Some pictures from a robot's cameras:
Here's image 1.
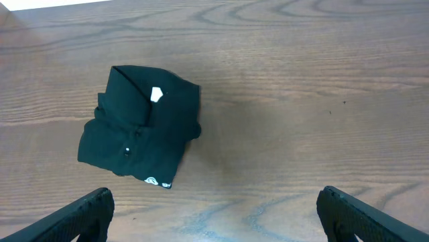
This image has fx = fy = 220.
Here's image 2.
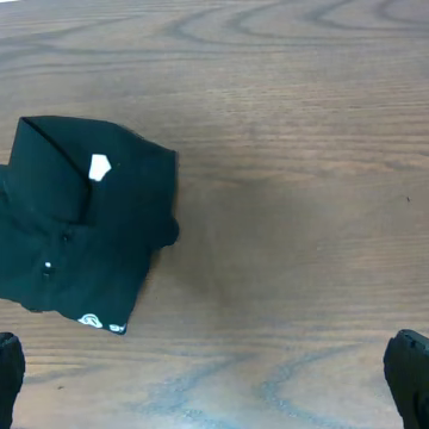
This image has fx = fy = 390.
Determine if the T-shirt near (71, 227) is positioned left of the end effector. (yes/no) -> yes
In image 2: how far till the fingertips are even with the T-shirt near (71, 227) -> ~26 centimeters
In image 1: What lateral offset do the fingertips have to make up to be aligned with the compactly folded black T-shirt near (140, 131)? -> 13 centimeters left
